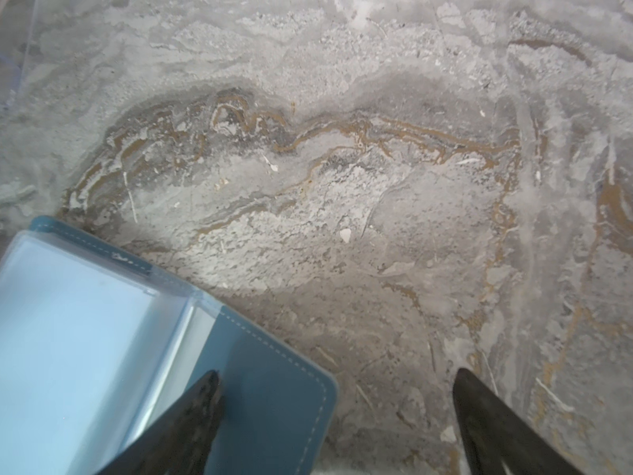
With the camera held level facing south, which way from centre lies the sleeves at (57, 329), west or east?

east

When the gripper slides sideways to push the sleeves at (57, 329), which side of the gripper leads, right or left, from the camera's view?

left

